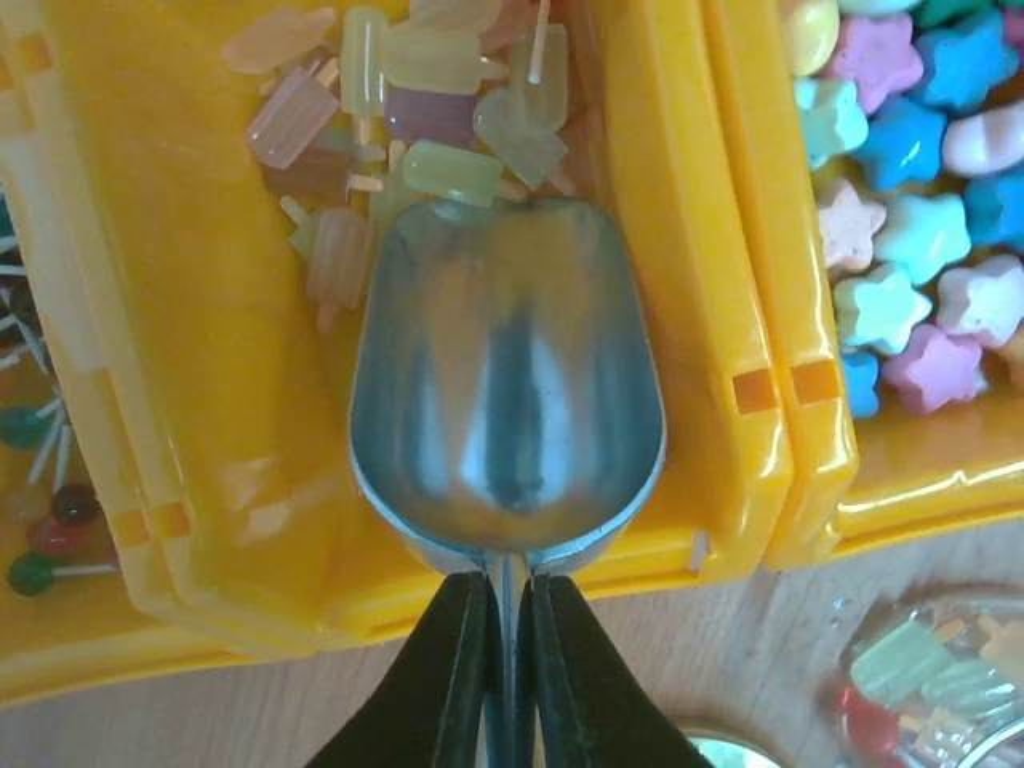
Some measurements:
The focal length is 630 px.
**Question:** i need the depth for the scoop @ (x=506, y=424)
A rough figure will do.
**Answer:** 12 cm, roughly.

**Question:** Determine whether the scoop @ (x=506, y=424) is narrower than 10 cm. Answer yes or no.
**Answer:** Yes

